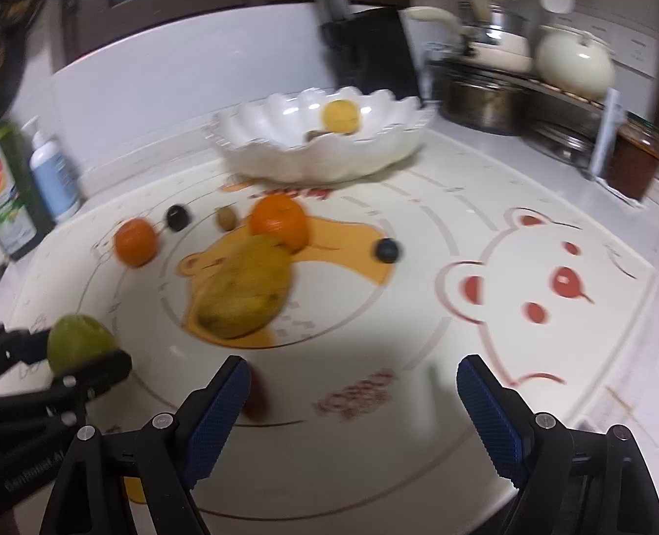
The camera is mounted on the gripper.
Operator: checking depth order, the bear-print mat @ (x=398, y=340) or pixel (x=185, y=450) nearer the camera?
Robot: pixel (x=185, y=450)
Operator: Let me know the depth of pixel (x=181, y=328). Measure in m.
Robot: 0.187
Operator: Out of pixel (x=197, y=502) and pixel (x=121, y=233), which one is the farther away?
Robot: pixel (x=121, y=233)
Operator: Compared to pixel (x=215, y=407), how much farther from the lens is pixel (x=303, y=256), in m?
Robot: 0.153
